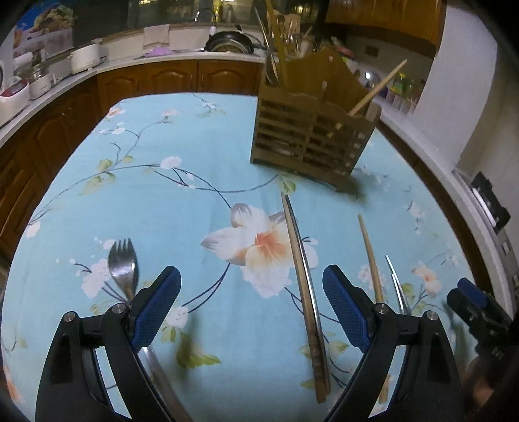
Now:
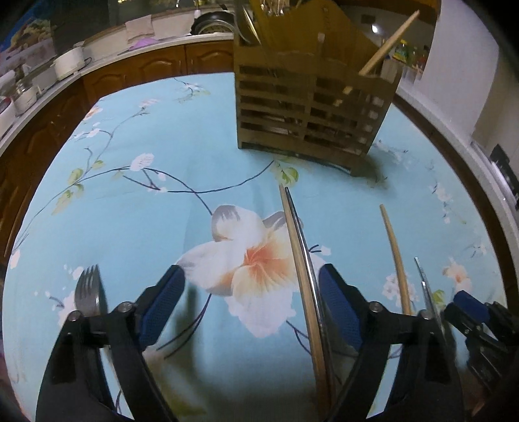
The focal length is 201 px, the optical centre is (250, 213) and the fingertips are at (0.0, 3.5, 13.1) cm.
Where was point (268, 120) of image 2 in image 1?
[276, 143]
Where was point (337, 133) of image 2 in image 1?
[328, 158]
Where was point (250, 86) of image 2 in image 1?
[267, 115]
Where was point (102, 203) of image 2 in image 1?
[134, 190]
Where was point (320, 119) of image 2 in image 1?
[316, 146]
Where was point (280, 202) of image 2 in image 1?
[282, 205]
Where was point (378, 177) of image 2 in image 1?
[358, 194]
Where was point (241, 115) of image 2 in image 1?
[257, 136]
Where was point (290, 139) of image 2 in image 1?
[292, 159]
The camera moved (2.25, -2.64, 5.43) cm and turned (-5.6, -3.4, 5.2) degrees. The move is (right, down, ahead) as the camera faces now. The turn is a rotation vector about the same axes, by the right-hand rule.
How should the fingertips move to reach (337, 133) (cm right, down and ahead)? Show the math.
Match in image 1: (328, 158)
Lens distortion: too large to triangulate
Estimated depth: about 17.3 cm
Right of the camera: about 8.6 cm
Down from the camera: about -7.8 cm
From the fingertips = (right, down, depth) - fingertips = (8.6, -7.8, 17.3) - (0.0, 3.5, 13.1) = (8.6, -11.3, 4.2) cm
Between the fingers? no
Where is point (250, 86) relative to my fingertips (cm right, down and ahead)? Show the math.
Match in image 1: (267, 115)
Lens distortion: too large to triangulate
Estimated depth: about 15.7 cm
Right of the camera: about 0.0 cm
Down from the camera: about -11.6 cm
From the fingertips = (right, down, depth) - fingertips = (0.0, -11.6, 15.7) - (0.0, 3.5, 13.1) = (0.0, -15.1, 2.6) cm
Between the fingers? no
